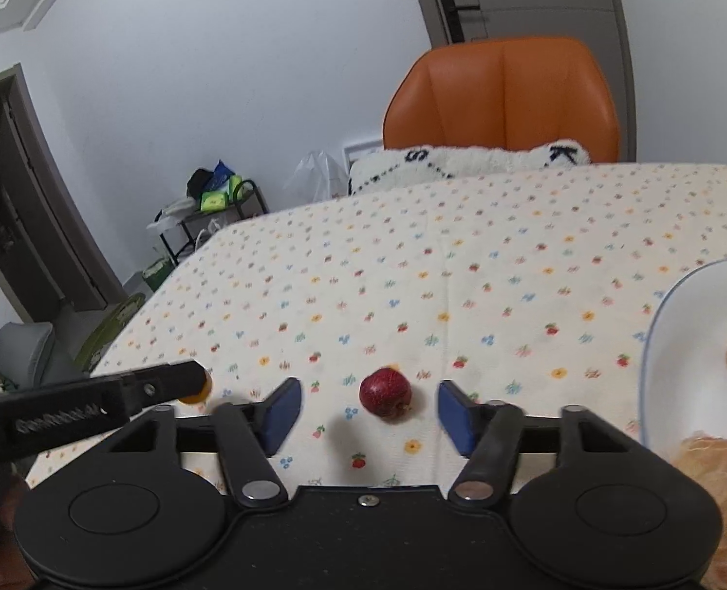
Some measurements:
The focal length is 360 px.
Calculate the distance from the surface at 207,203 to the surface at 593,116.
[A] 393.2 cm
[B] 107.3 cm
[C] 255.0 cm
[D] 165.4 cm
[D]
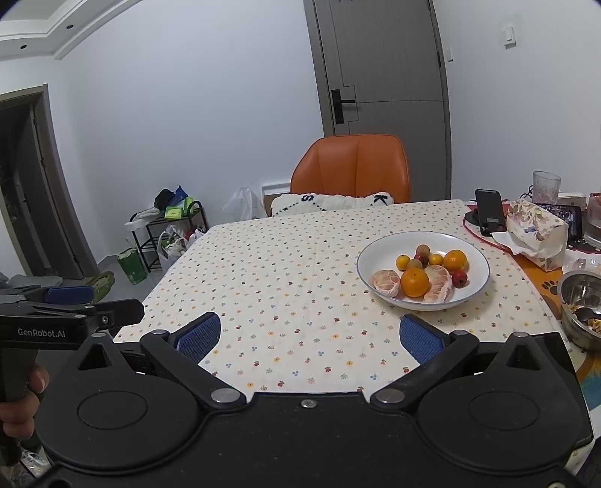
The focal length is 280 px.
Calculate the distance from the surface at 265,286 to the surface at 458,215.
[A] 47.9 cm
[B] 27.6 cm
[A]
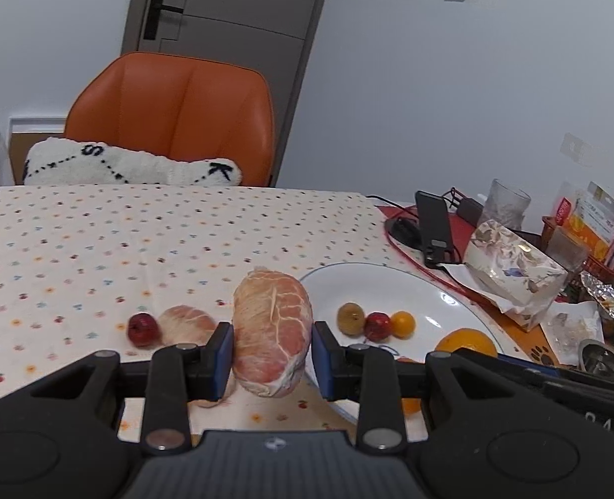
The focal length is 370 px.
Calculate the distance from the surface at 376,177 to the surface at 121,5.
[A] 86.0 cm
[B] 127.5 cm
[B]
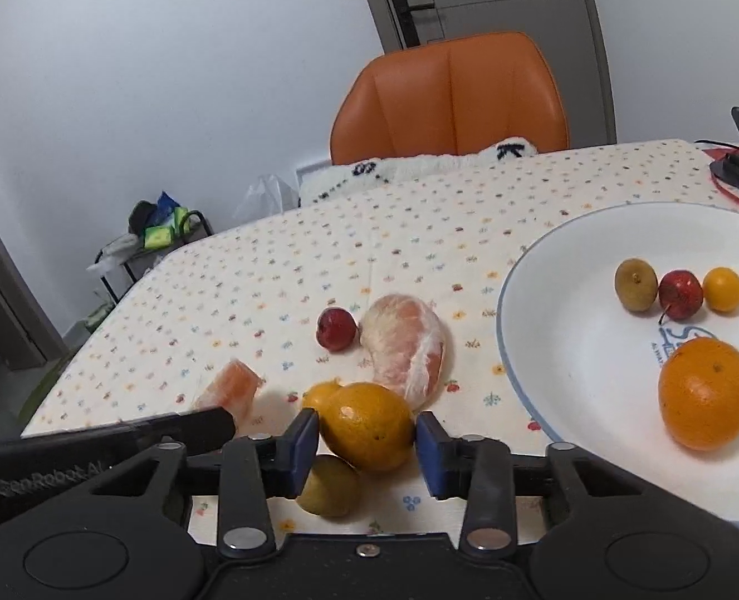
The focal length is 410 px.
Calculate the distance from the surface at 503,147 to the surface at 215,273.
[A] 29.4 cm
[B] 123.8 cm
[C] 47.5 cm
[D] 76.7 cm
[C]
